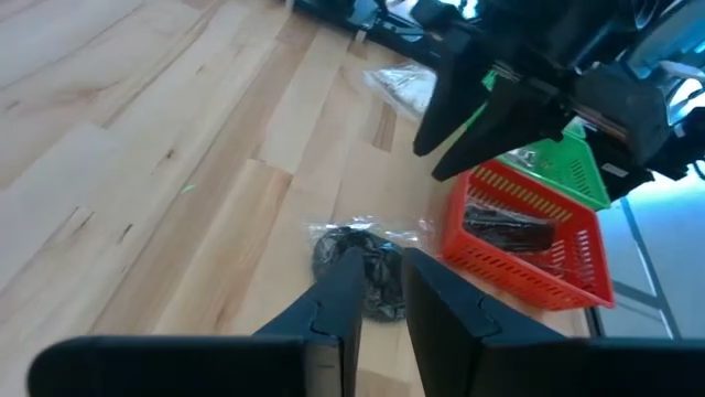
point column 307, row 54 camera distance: 449 millimeters
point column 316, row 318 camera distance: 63 millimeters
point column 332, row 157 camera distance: 361 millimeters
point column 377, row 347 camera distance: 265 millimeters
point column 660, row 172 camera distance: 597 millimeters
